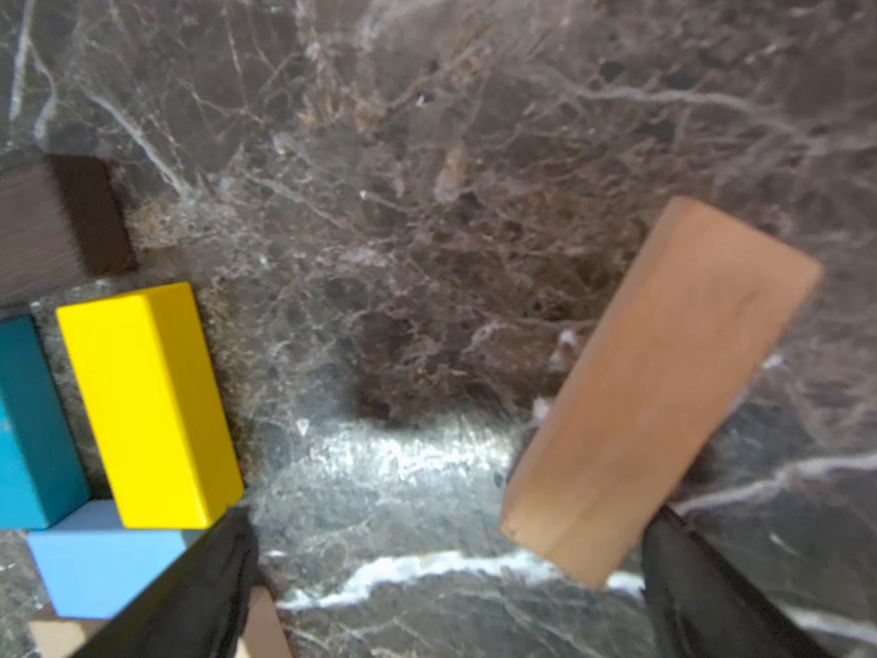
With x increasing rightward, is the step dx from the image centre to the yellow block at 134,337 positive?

no

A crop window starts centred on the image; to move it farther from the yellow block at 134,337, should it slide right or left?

right

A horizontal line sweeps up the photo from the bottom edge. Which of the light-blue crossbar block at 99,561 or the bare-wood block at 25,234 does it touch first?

the light-blue crossbar block

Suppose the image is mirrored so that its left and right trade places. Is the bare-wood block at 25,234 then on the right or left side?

right

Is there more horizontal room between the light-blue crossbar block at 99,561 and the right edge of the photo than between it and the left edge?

yes

